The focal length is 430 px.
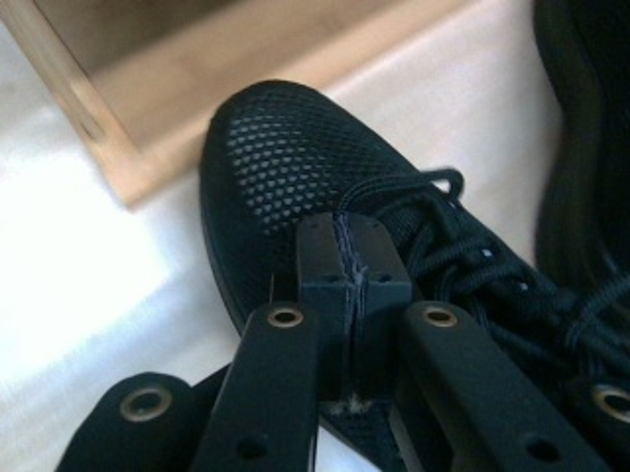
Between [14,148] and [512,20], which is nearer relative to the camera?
[14,148]

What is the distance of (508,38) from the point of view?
26.4 centimetres

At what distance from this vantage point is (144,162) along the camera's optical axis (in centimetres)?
20.7

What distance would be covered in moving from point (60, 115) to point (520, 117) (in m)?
0.254

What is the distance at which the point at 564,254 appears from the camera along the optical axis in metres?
0.201

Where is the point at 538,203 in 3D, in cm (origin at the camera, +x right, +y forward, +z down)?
(11.7, 22.9, -1.7)

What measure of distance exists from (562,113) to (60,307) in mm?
285

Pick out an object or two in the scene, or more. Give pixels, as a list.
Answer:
- black mesh shoe [312, 185]

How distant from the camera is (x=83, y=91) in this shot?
0.217 metres

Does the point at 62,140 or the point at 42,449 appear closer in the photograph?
the point at 42,449

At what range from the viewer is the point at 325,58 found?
0.240m

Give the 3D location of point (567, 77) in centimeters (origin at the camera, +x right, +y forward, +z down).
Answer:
(13.8, 23.8, -8.7)

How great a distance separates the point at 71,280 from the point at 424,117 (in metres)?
0.201

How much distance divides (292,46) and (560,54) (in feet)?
0.492

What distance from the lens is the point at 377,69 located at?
0.813ft

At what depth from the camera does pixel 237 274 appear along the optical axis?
0.156 meters

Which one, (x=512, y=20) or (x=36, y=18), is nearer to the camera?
(x=36, y=18)

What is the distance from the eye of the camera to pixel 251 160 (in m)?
0.162
